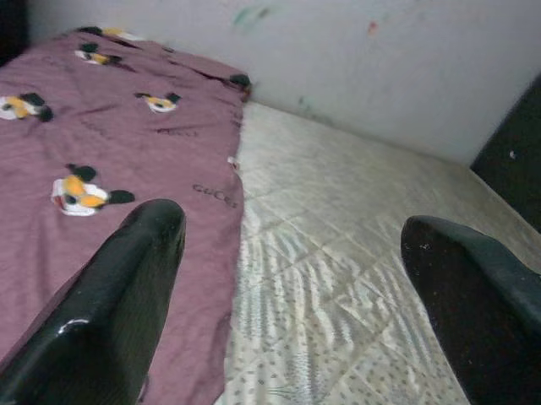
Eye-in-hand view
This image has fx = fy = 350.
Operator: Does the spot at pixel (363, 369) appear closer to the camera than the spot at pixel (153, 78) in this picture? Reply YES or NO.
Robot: YES
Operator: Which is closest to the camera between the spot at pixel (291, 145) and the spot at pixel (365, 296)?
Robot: The spot at pixel (365, 296) is nearer the lens.
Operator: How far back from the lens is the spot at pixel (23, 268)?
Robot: It's roughly 445 millimeters from the lens.
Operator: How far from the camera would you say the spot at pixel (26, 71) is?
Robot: 867 millimeters from the camera.
